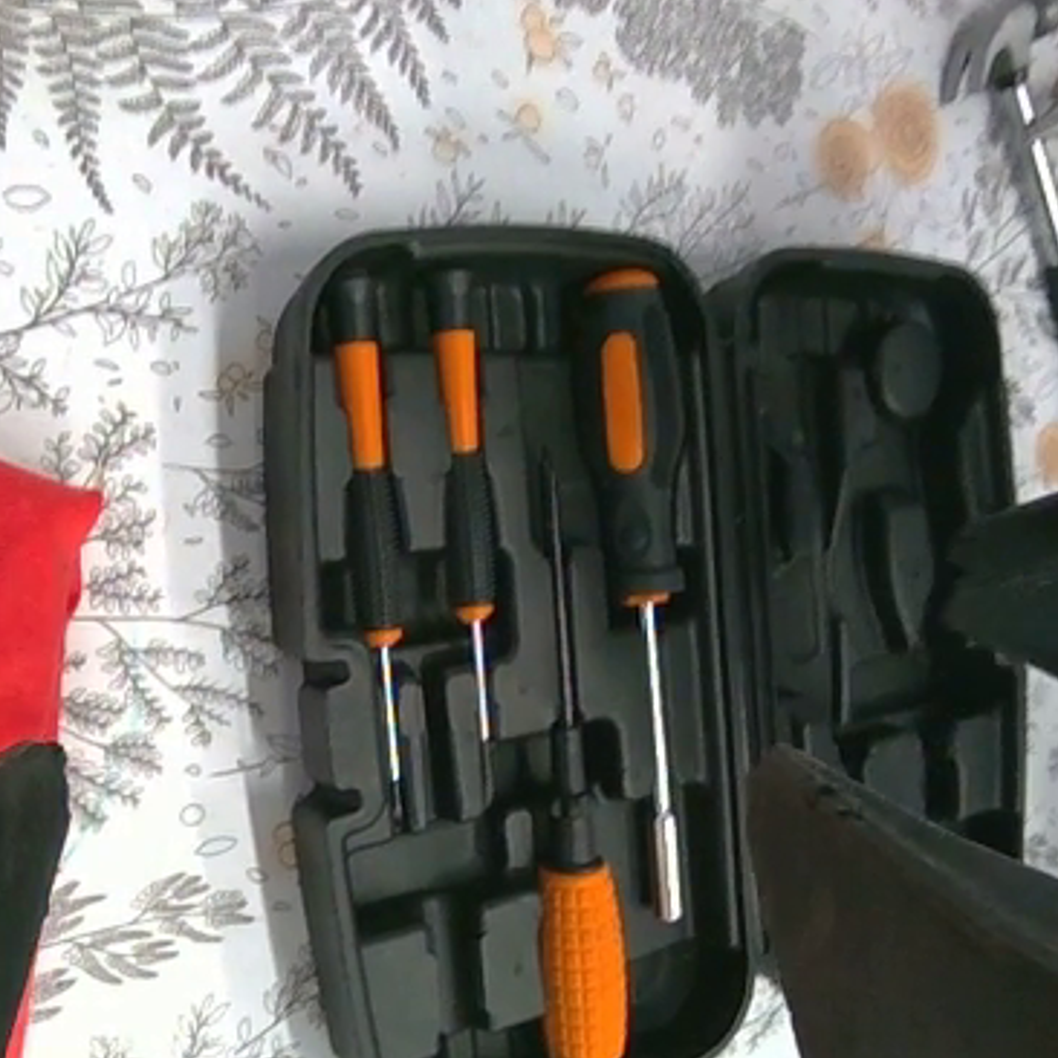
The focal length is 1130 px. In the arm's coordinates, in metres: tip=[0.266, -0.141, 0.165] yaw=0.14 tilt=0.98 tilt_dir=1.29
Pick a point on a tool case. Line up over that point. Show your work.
Tool case: at (842, 403)
Spot straight below the gripper: (84, 689)
Offset right in the image ≈ 0.253 m
Offset up in the image ≈ 0.092 m
Image right, in the arm's axes = (cos(yaw), sin(yaw)) = (cos(0.14), sin(0.14)) = (0.990, 0.140)
Image up, in the arm's axes = (-sin(yaw), cos(yaw)) = (-0.140, 0.990)
Move = offset right × image right + offset up × image up = 0.253 × (0.990, 0.140) + 0.092 × (-0.140, 0.990) = (0.238, 0.127) m
New position = tip + move = (0.266, -0.141) + (0.238, 0.127) = (0.504, -0.014) m
Length of the move = √(0.238² + 0.127²) = 0.270 m
Lined up before moving (within 0.02 m)? 0.270 ≥ 0.02, so no
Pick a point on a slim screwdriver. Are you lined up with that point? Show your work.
Slim screwdriver: at (374, 513)
Spot straight below the gripper: (84, 689)
Offset right in the image ≈ 0.066 m
Offset up in the image ≈ 0.044 m
Image right, in the arm's axes = (cos(yaw), sin(yaw)) = (cos(0.14), sin(0.14)) = (0.990, 0.140)
Image up, in the arm's axes = (-sin(yaw), cos(yaw)) = (-0.140, 0.990)
Move = offset right × image right + offset up × image up = 0.066 × (0.990, 0.140) + 0.044 × (-0.140, 0.990) = (0.059, 0.053) m
New position = tip + move = (0.266, -0.141) + (0.059, 0.053) = (0.325, -0.088) m
Length of the move = √(0.059² + 0.053²) = 0.079 m
Lined up (within 0.02 m)? 0.079 ≥ 0.02, so no
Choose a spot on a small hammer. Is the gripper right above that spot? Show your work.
Small hammer: at (990, 56)
Spot straight below the gripper: (84, 689)
Offset right in the image ≈ 0.350 m
Offset up in the image ≈ 0.241 m
Image right, in the arm's axes = (cos(yaw), sin(yaw)) = (cos(0.14), sin(0.14)) = (0.990, 0.140)
Image up, in the arm's axes = (-sin(yaw), cos(yaw)) = (-0.140, 0.990)
Move = offset right × image right + offset up × image up = 0.350 × (0.990, 0.140) + 0.241 × (-0.140, 0.990) = (0.313, 0.288) m
New position = tip + move = (0.266, -0.141) + (0.313, 0.288) = (0.579, 0.147) m
Length of the move = √(0.313² + 0.288²) = 0.425 m
Lined up (within 0.02 m)? 0.425 ≥ 0.02, so no
